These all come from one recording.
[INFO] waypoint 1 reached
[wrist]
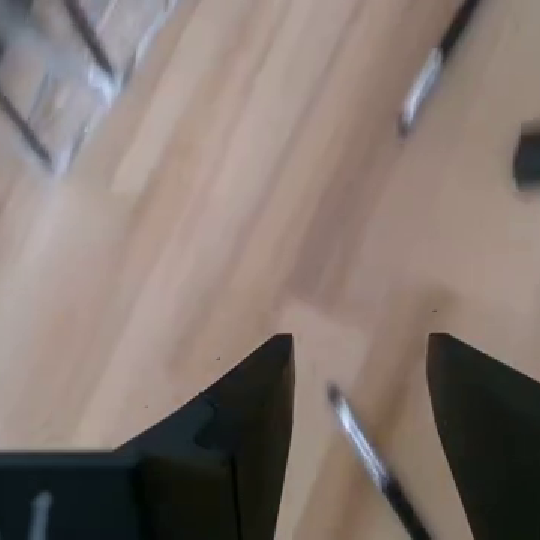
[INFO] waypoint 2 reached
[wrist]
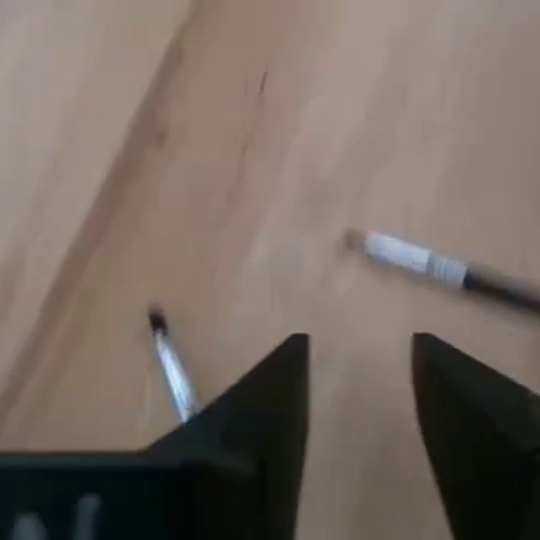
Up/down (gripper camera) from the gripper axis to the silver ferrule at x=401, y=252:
up
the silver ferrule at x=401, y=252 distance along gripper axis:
4.5 centimeters
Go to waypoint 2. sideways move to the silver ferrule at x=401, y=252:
1.4 centimeters right
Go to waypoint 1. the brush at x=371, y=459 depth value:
18.0 centimeters
